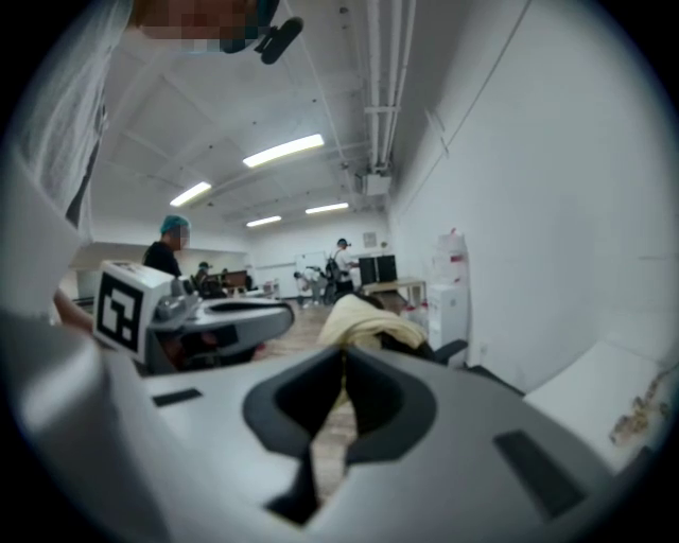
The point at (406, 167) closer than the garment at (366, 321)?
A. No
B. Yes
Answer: A
